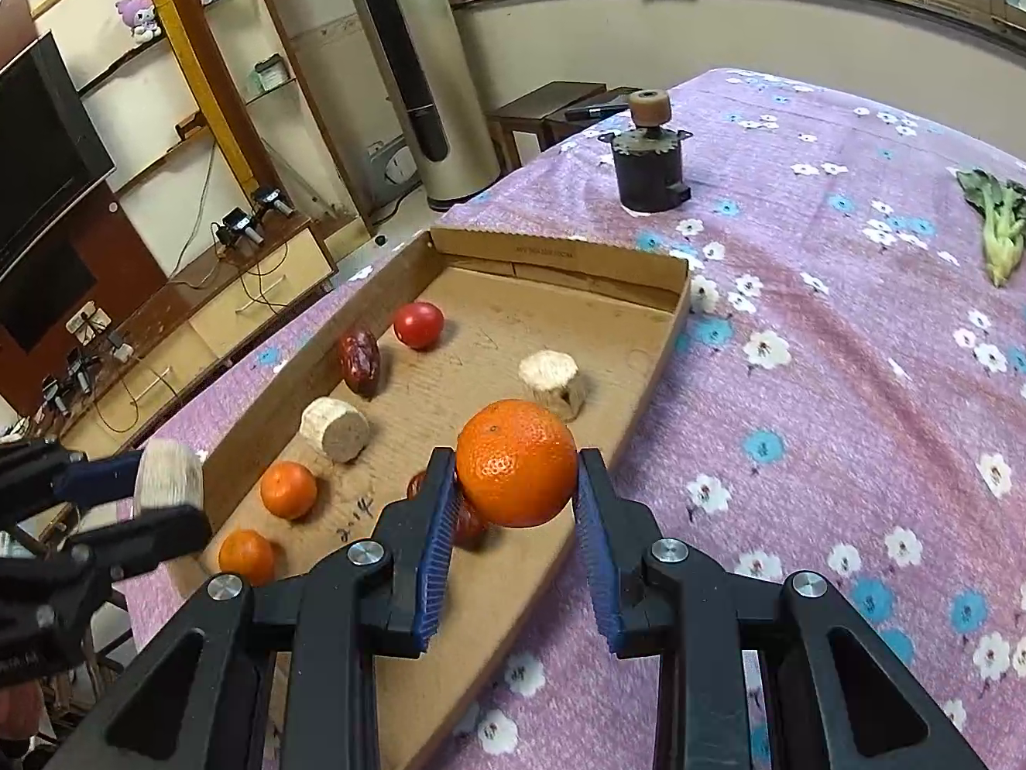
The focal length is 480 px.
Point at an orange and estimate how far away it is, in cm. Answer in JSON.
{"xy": [515, 450], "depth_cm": 10.7}
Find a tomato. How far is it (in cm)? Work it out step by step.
Pixel: (416, 324)
Endpoints: (396, 313), (440, 335)
Span in the image = √((440 − 396)² + (335 − 313)²) = 49 px
True span ≈ 3.2 cm
Depth = focal length × true span / span in the image = 480 × 3.2 / 49 = 31.3 cm
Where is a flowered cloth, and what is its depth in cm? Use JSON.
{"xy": [868, 415], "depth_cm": 19.6}
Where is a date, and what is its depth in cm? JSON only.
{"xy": [355, 348], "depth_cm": 29.2}
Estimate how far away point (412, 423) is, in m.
0.270
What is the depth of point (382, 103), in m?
1.945
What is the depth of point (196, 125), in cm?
147.7
